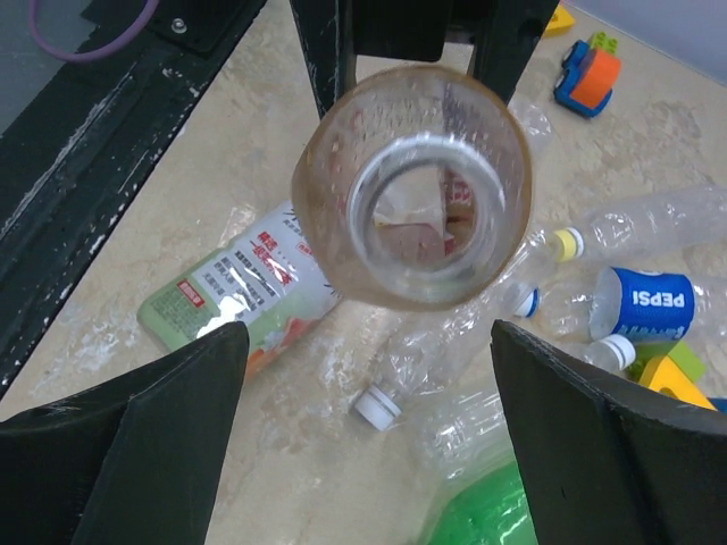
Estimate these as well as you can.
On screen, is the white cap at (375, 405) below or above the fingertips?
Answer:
Below.
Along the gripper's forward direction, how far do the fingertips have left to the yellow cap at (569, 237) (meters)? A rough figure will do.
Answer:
About 0.21 meters.
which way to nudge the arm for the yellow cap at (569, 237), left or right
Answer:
Right.
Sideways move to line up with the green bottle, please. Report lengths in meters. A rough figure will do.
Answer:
Right 0.08 meters.
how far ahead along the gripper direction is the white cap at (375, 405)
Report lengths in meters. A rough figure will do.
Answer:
About 0.06 meters.
